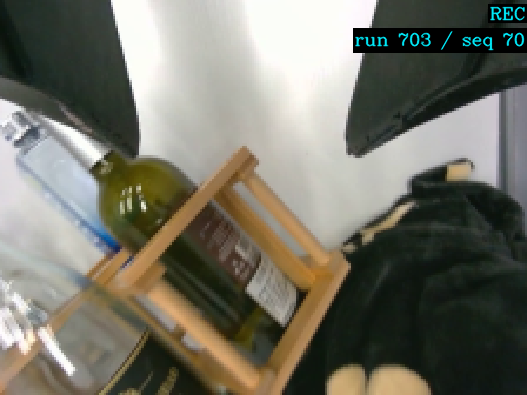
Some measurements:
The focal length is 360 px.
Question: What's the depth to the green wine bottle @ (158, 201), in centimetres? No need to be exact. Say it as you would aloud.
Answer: twenty-five centimetres

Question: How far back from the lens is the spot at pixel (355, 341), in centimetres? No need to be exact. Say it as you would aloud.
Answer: thirty-one centimetres

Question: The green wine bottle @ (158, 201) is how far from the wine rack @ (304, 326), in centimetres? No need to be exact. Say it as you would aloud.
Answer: fourteen centimetres

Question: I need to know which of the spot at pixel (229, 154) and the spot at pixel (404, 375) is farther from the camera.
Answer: the spot at pixel (229, 154)

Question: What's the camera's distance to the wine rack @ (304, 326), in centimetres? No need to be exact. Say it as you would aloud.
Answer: twenty-six centimetres

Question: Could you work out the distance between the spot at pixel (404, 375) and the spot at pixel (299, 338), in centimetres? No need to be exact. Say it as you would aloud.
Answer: nine centimetres

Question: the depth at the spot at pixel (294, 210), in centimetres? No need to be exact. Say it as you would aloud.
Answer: forty-four centimetres

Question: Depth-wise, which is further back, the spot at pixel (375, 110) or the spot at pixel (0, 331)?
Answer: the spot at pixel (0, 331)

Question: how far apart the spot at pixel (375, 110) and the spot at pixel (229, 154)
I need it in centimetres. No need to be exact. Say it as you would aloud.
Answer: thirty-one centimetres

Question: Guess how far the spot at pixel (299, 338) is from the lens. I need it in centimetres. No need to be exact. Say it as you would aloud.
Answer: twenty-five centimetres

